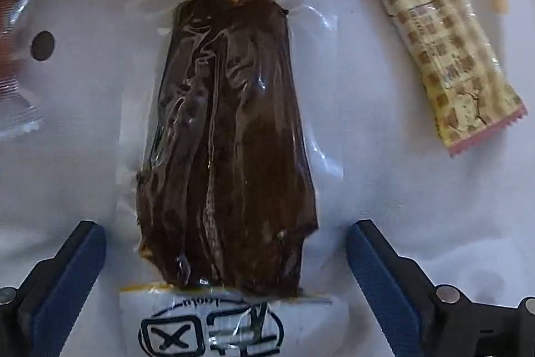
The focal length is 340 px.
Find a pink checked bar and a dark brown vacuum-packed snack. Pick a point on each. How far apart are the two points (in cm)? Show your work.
Pink checked bar: pixel (426, 21), depth: about 9.2 cm
Dark brown vacuum-packed snack: pixel (226, 142), depth: about 9.1 cm
Difference across the image: about 7.5 cm
Depth difference = 9.2 - 9.1 = 0.1 cm
Straight-line distance = sqrt(difference across the image^2 + depth difference^2) = sqrt(7.5^2 + 0.1^2) = 7.5 cm
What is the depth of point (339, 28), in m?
0.10
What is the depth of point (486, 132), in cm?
8.7
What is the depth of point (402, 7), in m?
0.10
